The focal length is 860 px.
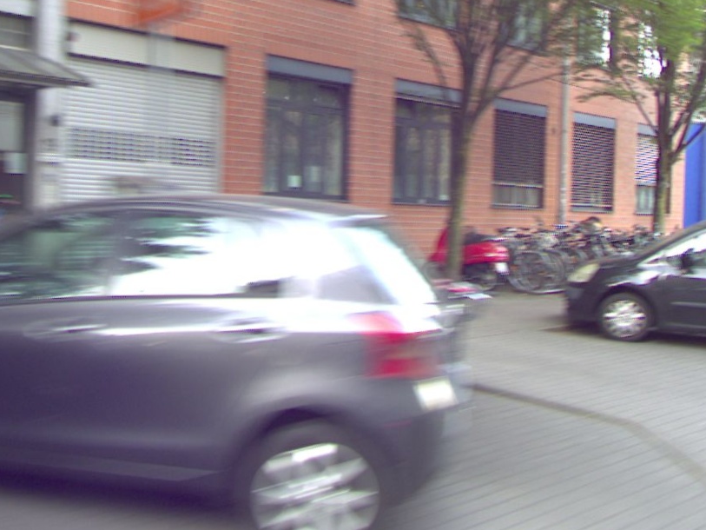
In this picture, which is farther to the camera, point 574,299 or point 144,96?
point 144,96

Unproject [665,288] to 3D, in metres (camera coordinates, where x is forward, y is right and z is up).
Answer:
(10.86, 3.60, -0.24)

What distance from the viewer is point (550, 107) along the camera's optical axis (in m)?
22.4

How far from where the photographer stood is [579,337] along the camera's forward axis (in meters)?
10.3

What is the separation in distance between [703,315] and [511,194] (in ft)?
35.8

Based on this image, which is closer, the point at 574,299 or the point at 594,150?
the point at 574,299

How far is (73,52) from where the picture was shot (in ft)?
41.3

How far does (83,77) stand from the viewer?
41.9 feet

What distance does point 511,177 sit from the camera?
2141 centimetres

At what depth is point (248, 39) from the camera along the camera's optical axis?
49.0 feet

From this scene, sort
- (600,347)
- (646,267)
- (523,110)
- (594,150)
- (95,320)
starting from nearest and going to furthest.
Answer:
(95,320)
(600,347)
(646,267)
(523,110)
(594,150)

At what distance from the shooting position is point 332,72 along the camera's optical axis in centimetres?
1652

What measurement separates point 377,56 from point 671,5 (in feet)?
19.3

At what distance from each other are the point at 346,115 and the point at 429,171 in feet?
12.1

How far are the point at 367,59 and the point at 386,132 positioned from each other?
148 centimetres

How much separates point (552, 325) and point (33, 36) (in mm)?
8233

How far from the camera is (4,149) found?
13004 millimetres

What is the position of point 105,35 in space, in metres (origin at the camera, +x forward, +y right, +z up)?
(12.93, -3.87, 3.45)

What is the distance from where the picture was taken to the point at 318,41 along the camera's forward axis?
53.1 feet

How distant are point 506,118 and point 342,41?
5910mm

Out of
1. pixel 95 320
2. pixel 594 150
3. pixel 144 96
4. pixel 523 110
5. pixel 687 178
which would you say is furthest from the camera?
pixel 687 178

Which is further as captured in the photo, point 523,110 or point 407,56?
point 523,110

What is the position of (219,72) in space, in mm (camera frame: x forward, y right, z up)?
(14593, -2325, 3194)
